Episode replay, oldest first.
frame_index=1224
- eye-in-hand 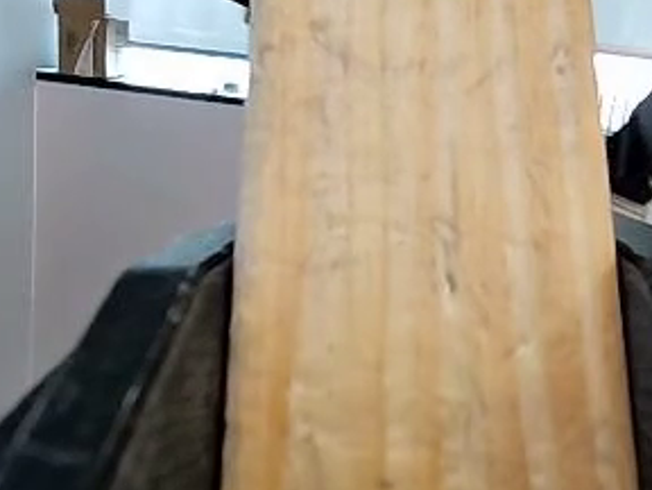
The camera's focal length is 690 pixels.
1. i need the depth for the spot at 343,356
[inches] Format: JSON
{"estimate_in": 2.8}
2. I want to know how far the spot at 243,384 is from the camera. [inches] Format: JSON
{"estimate_in": 2.8}
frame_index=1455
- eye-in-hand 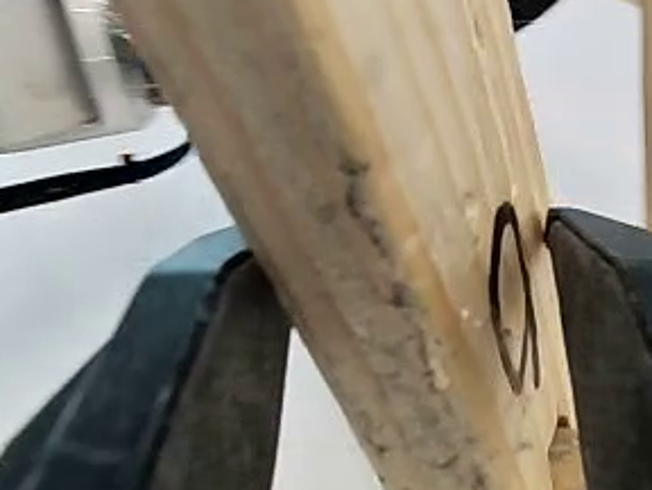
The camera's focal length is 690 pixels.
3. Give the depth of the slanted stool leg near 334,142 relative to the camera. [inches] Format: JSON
{"estimate_in": 2.6}
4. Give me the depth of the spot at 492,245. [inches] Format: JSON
{"estimate_in": 3.8}
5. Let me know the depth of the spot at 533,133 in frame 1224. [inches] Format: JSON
{"estimate_in": 2.9}
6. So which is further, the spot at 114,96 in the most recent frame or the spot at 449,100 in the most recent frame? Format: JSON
{"estimate": "spot at 114,96 in the most recent frame"}
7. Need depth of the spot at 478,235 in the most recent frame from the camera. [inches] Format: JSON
{"estimate_in": 3.6}
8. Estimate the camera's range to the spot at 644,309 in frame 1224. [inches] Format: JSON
{"estimate_in": 2.6}
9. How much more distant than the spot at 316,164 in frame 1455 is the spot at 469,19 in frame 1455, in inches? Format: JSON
{"estimate_in": 1.3}
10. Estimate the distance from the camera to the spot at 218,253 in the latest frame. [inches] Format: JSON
{"estimate_in": 3.3}
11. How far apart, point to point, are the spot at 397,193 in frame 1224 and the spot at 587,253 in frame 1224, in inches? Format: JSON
{"estimate_in": 0.8}
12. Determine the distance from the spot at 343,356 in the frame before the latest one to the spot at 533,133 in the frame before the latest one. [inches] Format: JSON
{"estimate_in": 1.3}
